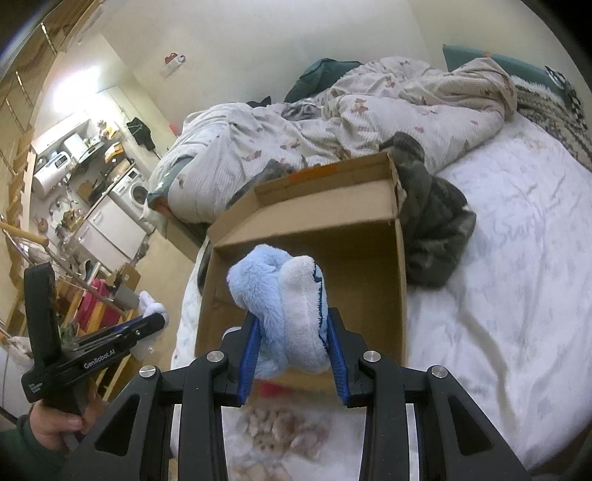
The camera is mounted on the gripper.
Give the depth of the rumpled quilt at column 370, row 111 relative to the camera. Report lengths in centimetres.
42.4 cm
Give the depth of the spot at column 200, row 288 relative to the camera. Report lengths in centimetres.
44.9 cm
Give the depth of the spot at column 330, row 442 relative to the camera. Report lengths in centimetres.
22.2 cm
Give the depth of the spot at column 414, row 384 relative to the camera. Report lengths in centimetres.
6.4 cm
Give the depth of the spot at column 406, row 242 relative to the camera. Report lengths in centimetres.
30.4 cm
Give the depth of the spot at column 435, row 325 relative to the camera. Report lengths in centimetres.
26.3 cm
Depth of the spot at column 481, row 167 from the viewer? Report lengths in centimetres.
36.5 cm
